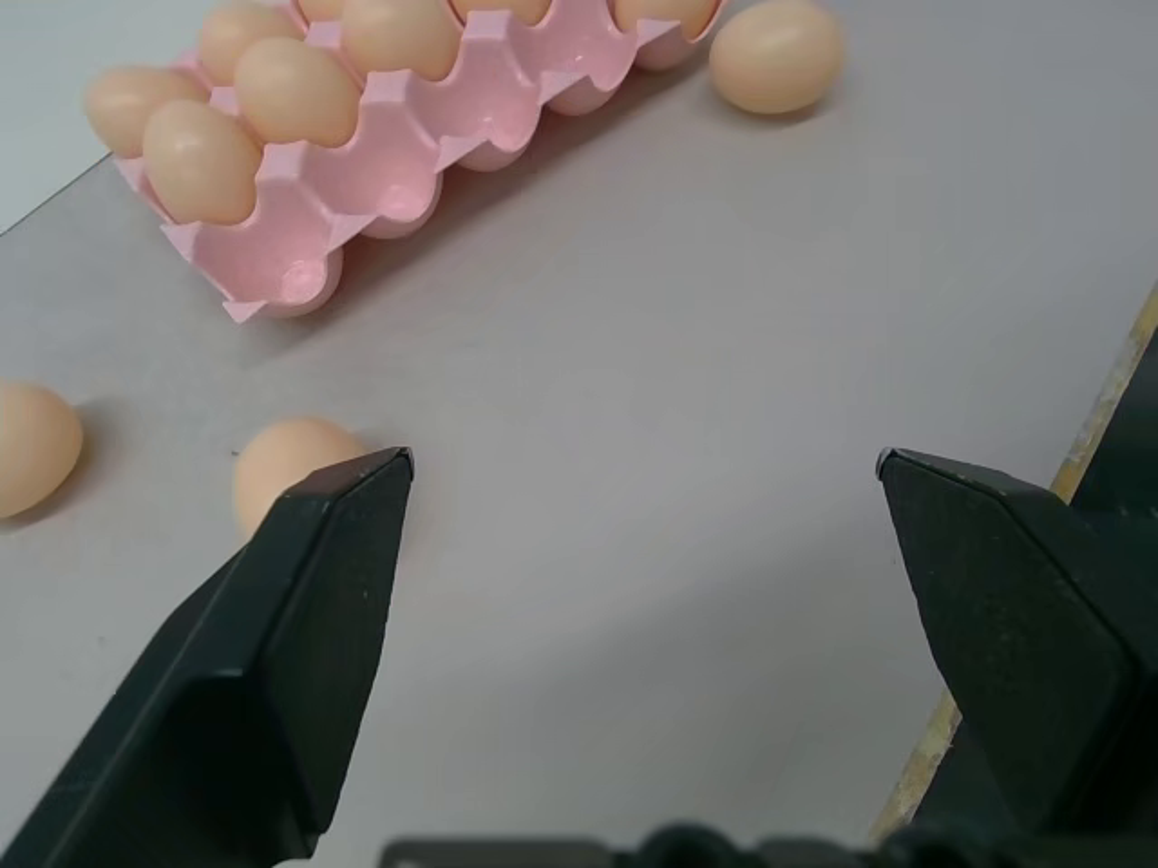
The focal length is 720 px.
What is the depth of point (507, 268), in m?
0.252
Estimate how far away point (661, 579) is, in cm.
18.7
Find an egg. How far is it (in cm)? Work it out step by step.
Pixel: (778, 55)
Opposite edges: (710, 56), (844, 56)
Size in the image = 844 - 710 = 134 px
Real size: about 4.7 cm
Depth = focal length * real size / size in the image = 720 * 4.7 / 134 = 25.3 cm
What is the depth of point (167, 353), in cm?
25.4
